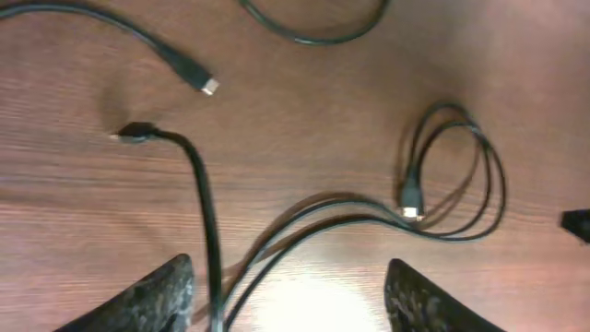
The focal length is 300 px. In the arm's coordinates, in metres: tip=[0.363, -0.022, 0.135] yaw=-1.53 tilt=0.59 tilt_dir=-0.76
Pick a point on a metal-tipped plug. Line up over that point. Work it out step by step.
Metal-tipped plug: at (411, 199)
Where the gripper would land: (211, 199)
Offset right in the picture ≈ 0.200 m
Offset up in the picture ≈ -0.012 m
Picture right, in the arm's axes = (cos(yaw), sin(yaw)) = (cos(-1.53), sin(-1.53)) = (0.041, -0.999)
Picture up, in the arm's axes = (-sin(yaw), cos(yaw)) = (0.999, 0.041)
Move = offset right * picture right + offset up * picture up = 0.200 * (0.041, -0.999) + (-0.012) * (0.999, 0.041) = (-0.004, -0.200) m
Goal = tip + move = (0.363, -0.022) + (-0.004, -0.200) = (0.359, -0.222) m
Length of the move = sqrt((-0.004)^2 + (-0.200)^2) = 0.200 m
Lined up before the move (within 0.02 m)? 0.200 >= 0.02, so no
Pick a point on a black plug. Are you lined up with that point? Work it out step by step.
Black plug: at (134, 136)
Where the gripper would land: (211, 199)
Offset right in the picture ≈ -0.051 m
Offset up in the picture ≈ 0.047 m
Picture right, in the arm's axes = (cos(yaw), sin(yaw)) = (cos(-1.53), sin(-1.53)) = (0.041, -0.999)
Picture up, in the arm's axes = (-sin(yaw), cos(yaw)) = (0.999, 0.041)
Move = offset right * picture right + offset up * picture up = -0.051 * (0.041, -0.999) + 0.047 * (0.999, 0.041) = (0.045, 0.053) m
Goal = tip + move = (0.363, -0.022) + (0.045, 0.053) = (0.408, 0.031) m
Length of the move = sqrt(0.045^2 + 0.053^2) = 0.070 m
Lined up (within 0.02 m)? 0.070 >= 0.02, so no
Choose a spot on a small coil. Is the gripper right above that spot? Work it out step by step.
Small coil: at (488, 184)
Where the gripper would land: (211, 199)
Offset right in the picture ≈ 0.347 m
Offset up in the picture ≈ -0.005 m, after correcting for the viewing angle (in raw pixels, the point is above the landing spot)
Picture right, in the arm's axes = (cos(yaw), sin(yaw)) = (cos(-1.53), sin(-1.53)) = (0.041, -0.999)
Picture up, in the arm's axes = (-sin(yaw), cos(yaw)) = (0.999, 0.041)
Move = offset right * picture right + offset up * picture up = 0.347 * (0.041, -0.999) + (-0.005) * (0.999, 0.041) = (0.009, -0.347) m
Goal = tip + move = (0.363, -0.022) + (0.009, -0.347) = (0.372, -0.369) m
Length of the move = sqrt(0.009^2 + (-0.347)^2) = 0.347 m
Lined up (within 0.02 m)? 0.347 >= 0.02, so no
